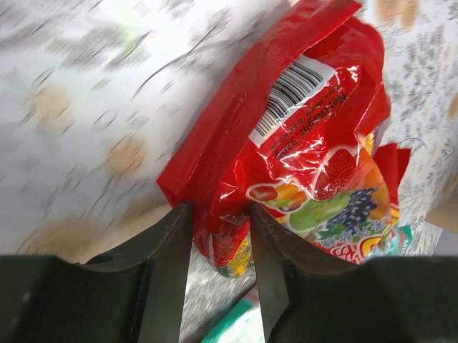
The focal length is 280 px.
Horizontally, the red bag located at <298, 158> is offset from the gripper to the right.
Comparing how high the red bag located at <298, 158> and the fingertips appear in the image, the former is higher.
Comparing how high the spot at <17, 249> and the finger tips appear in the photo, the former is lower.
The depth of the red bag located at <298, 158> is 13 centimeters.
